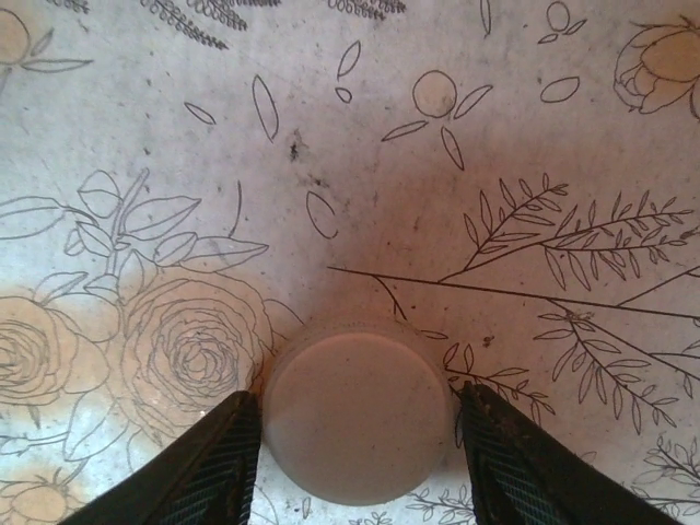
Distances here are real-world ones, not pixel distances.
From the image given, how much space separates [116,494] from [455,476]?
0.074 metres

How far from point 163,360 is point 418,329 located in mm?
58

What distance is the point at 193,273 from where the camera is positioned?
93mm

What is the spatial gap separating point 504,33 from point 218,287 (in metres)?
0.079

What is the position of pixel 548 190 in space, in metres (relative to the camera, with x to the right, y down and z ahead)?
(0.041, -0.016, 0.089)

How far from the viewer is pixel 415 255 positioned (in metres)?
0.092

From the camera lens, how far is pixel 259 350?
9.5 centimetres

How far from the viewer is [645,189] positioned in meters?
0.089

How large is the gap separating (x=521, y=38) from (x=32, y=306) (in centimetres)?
11.9

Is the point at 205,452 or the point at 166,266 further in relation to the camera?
the point at 166,266

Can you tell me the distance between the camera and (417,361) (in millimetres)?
85

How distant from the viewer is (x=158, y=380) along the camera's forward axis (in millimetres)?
96

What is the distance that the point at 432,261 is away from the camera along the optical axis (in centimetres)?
9.2

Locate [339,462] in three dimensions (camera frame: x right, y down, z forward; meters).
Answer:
(-0.003, 0.040, 0.088)

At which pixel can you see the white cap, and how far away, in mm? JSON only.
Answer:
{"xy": [359, 421], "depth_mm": 86}

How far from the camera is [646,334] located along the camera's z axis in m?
0.094
